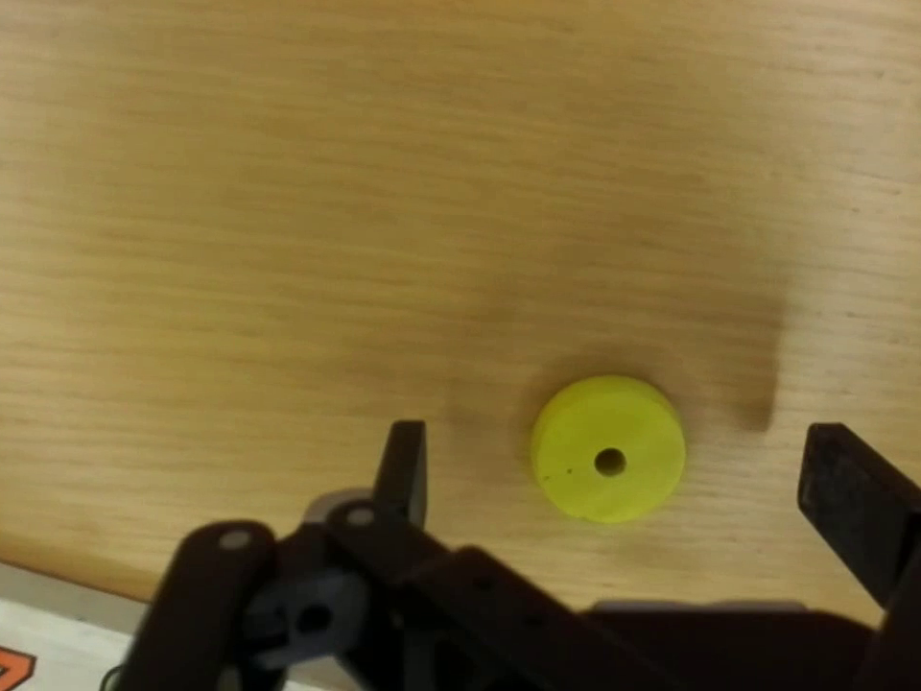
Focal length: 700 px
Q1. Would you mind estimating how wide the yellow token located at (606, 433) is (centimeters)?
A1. approx. 3.6 centimeters

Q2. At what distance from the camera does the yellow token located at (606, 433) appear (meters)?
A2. approx. 0.163 meters

